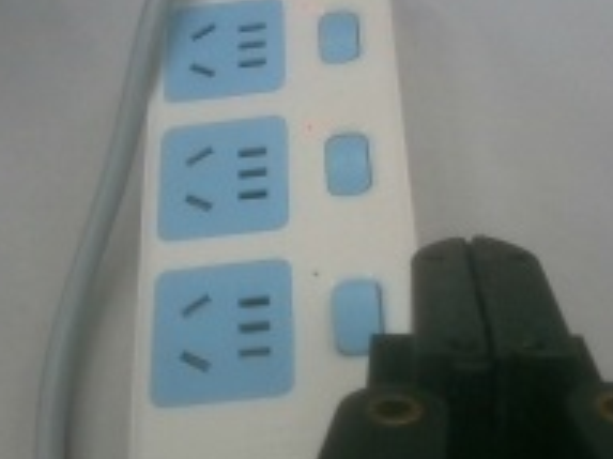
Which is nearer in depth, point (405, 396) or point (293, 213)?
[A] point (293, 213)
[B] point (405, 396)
B

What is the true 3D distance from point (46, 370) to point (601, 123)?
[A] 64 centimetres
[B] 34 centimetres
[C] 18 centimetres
C

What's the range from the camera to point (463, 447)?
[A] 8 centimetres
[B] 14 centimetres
A

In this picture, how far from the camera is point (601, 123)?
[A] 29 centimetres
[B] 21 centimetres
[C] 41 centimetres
B

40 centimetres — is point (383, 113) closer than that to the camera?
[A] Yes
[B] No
A

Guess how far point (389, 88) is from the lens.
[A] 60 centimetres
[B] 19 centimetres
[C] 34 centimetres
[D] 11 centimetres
B

